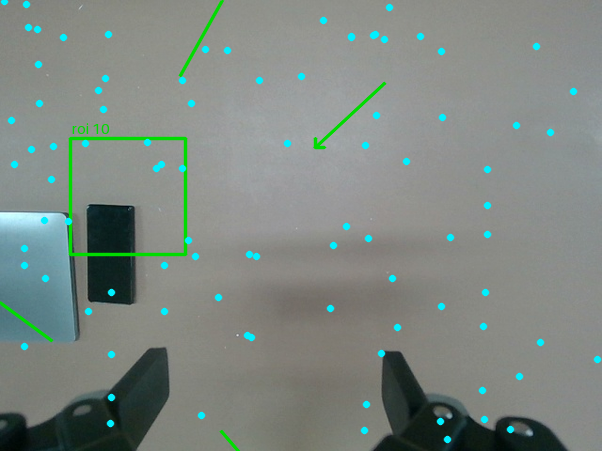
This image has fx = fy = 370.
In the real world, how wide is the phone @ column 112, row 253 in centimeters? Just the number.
7.5
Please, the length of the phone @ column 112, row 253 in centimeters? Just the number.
15.6
